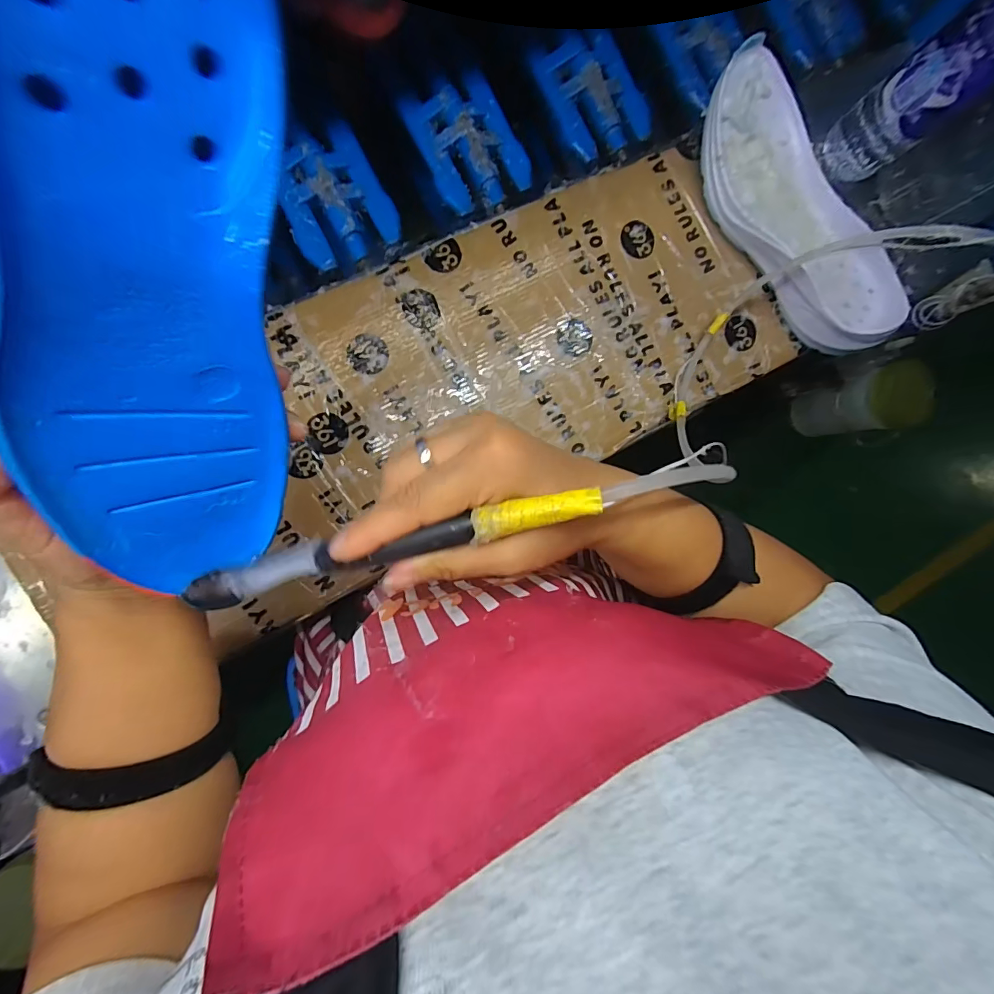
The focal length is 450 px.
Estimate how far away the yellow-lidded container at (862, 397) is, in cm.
57.6
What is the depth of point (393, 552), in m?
0.179
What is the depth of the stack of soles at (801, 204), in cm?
41.5
